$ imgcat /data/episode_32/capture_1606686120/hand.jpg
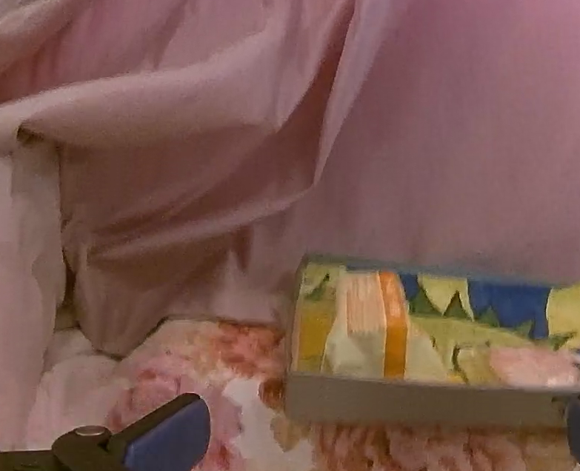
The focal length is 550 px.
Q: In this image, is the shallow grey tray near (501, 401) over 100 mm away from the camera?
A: yes
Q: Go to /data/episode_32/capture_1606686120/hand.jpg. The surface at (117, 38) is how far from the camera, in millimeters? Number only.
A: 514
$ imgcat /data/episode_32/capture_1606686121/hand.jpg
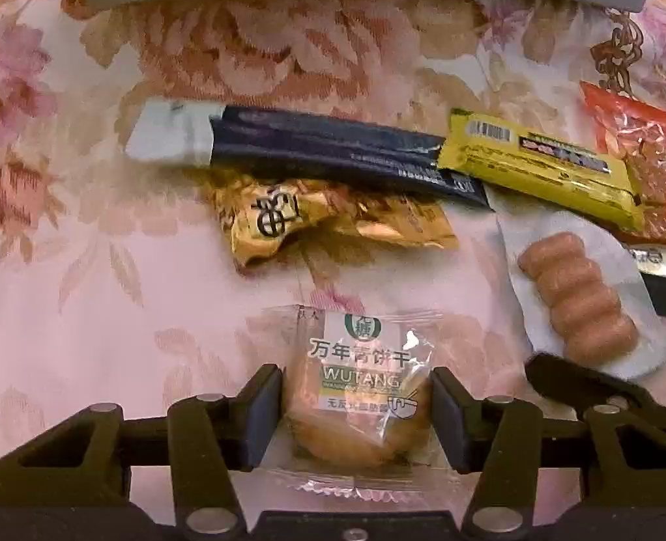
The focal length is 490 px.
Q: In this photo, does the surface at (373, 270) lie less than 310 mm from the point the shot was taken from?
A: yes
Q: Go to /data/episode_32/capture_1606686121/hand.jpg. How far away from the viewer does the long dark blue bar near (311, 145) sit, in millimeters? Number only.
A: 212
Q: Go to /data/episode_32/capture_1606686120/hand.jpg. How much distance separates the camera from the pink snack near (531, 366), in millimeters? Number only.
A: 370
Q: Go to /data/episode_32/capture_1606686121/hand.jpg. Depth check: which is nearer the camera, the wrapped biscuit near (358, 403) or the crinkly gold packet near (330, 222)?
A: wrapped biscuit
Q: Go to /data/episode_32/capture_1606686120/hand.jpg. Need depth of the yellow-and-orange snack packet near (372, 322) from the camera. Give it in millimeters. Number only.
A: 360
